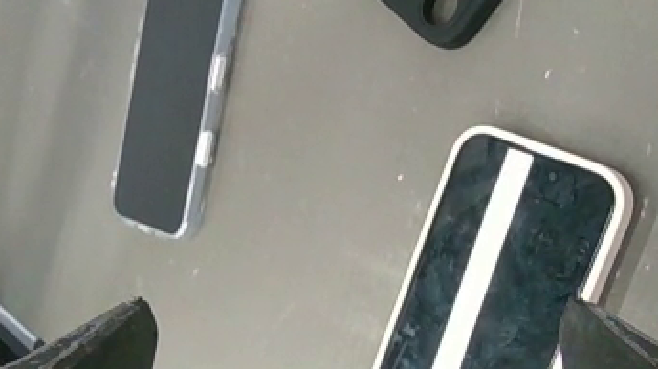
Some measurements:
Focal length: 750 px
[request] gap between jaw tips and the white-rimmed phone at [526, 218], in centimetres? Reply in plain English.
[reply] About 15cm.
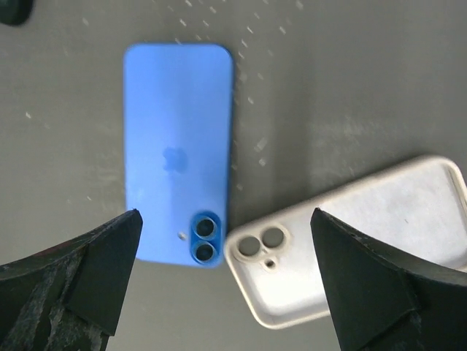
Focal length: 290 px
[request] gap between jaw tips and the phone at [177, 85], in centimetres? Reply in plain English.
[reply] About 9cm.
